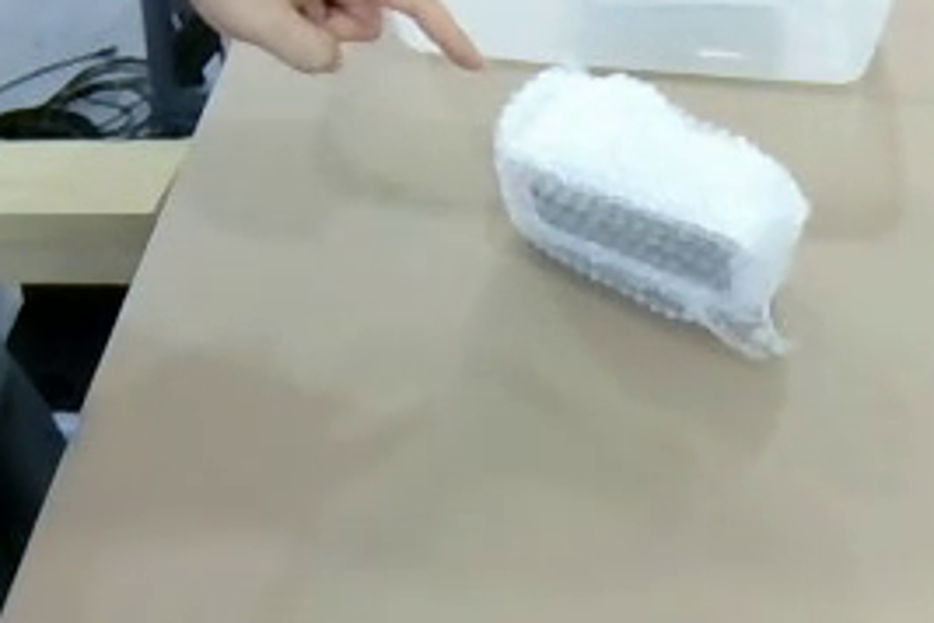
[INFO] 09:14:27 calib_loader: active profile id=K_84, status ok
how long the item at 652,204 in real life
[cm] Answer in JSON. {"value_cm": 15.7}
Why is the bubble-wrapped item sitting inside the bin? It isn't in the bin, it's lying on the table in front of it.
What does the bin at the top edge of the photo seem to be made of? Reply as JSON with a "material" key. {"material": "plastic"}
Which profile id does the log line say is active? The active profile id is K_84.
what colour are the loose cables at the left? black
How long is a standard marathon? A standard marathon is 42.195 km long.
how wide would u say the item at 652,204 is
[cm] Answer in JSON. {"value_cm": 9.3}
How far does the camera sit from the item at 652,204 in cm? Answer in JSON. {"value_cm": 57.3}
